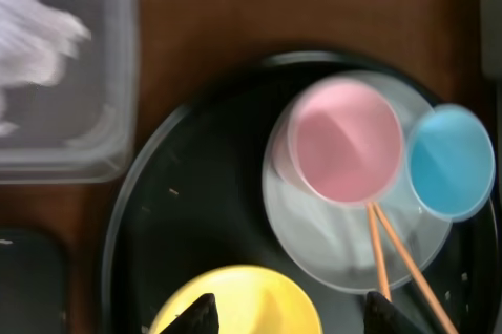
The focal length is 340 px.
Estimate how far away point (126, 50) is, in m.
0.25
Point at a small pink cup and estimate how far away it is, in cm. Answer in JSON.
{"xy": [338, 148], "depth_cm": 24.5}
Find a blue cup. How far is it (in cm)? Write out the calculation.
Location: (451, 150)
Endpoints: (437, 107), (465, 218)
Apparent size = √((465 - 437)² + (218 - 107)²) = 114 px
True size ≈ 7.9 cm
Distance = focal length · true size / apparent size = 340 · 7.9 / 114 = 23.6 cm
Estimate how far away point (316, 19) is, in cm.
30.5
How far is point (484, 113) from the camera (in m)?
0.36
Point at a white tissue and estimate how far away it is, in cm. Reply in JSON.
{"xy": [18, 36], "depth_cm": 19.9}
